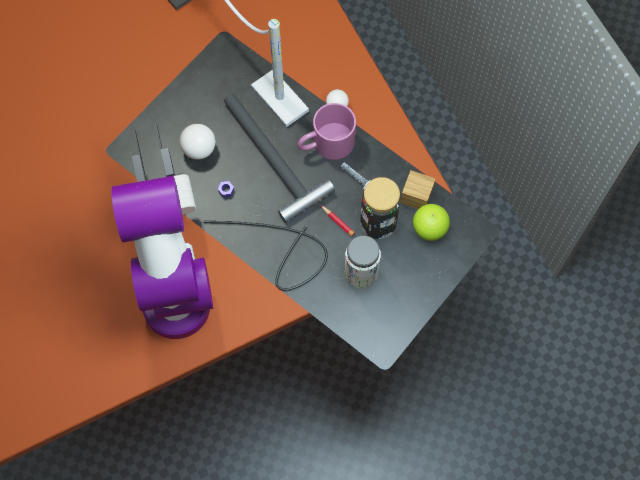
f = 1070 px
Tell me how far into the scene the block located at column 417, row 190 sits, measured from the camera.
about 6.4 feet
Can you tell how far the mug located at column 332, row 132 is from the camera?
about 6.7 feet
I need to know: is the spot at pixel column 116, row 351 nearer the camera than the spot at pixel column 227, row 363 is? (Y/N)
Y
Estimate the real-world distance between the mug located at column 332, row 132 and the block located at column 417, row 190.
about 0.7 feet
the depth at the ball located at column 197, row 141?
about 6.5 feet
